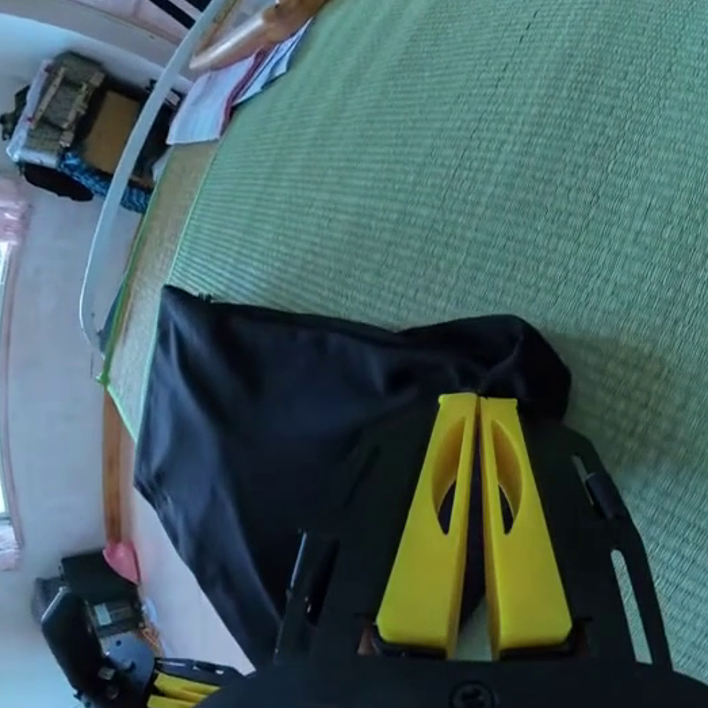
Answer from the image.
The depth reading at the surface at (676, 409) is 17 centimetres.
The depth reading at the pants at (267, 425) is 38 centimetres.
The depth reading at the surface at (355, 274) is 38 centimetres.
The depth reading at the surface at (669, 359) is 18 centimetres.
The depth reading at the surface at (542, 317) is 25 centimetres.
